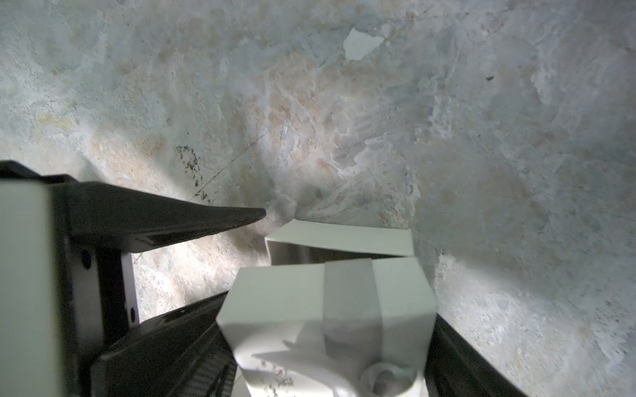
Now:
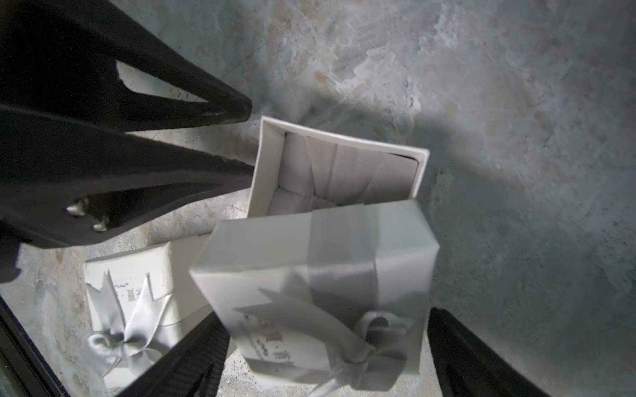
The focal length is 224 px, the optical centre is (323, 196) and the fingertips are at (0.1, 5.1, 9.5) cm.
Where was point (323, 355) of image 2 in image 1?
out of view
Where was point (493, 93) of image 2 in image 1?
[489, 183]
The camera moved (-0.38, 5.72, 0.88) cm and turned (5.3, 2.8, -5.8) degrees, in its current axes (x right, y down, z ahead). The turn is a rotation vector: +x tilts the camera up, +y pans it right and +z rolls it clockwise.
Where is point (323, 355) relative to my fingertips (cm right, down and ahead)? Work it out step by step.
Match in image 1: out of view, so can't triangulate
Depth by eye ≈ 8.0 cm
Right of the camera ≈ 0.0 cm
Down from the camera ≈ 5.3 cm
From the fingertips = (right, down, depth) - fingertips = (0.0, 5.3, 8.0) - (0.1, 5.1, 9.5) = (-0.1, 0.2, -1.5) cm
Between the fingers? yes
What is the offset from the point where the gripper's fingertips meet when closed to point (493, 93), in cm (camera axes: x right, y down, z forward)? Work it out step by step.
Match in image 1: (489, 183)
Lens distortion: small
With the camera's turn undone = (489, 183) rotated by (-5.3, -2.8, 5.8) degrees = (472, 220)
Shift in y = 220 - 93 = 127 px
Pixels from centre = 220 - 196 = 24 px
Depth = (focal length * move down - pixels from centre * move ahead) / shift = (224 * 5.72 - 24 * 0.88) / 127 = (1281.28 - 21.12) / 127 = 1260.16 / 127 = 9.9 cm
Right of the camera ≈ 7.5 cm
Down from the camera ≈ -4.3 cm
From the fingertips = (right, down, depth) - fingertips = (7.5, -4.3, 9.9) - (0.1, 5.1, 9.5) = (7.4, -9.4, 0.4) cm
Between the fingers? no
